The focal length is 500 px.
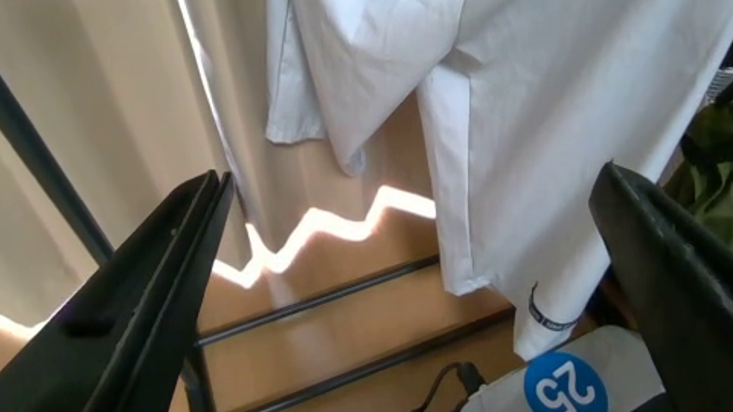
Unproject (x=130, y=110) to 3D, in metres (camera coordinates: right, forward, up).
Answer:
(-0.340, 0.718, 0.137)

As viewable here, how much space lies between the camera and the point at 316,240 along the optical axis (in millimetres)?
1036

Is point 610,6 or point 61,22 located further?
point 61,22

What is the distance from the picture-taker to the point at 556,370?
0.667 m

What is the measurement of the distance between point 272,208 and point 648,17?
70.5 centimetres

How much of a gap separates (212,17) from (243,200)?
349mm

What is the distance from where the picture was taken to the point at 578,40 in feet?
1.266

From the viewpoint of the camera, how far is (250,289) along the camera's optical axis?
0.970 m

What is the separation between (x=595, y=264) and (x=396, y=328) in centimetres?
48.9

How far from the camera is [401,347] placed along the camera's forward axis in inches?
35.54

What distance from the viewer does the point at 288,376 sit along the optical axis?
0.869 m

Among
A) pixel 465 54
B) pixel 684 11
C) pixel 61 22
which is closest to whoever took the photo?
pixel 684 11

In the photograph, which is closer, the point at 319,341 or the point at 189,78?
the point at 189,78

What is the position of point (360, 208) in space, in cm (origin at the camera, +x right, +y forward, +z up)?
(-1.3, 104.5, -0.5)

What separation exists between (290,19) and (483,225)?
0.359 metres

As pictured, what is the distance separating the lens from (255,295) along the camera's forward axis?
96.1 cm

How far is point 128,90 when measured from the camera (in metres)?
0.691

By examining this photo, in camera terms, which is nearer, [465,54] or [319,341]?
[465,54]

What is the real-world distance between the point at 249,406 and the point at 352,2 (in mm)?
671

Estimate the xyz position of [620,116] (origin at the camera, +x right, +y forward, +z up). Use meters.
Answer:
(0.202, 0.390, 0.071)

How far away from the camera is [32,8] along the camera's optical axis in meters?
0.574

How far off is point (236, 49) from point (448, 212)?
0.358m

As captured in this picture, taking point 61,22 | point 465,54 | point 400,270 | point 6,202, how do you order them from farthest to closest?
1. point 400,270
2. point 6,202
3. point 61,22
4. point 465,54
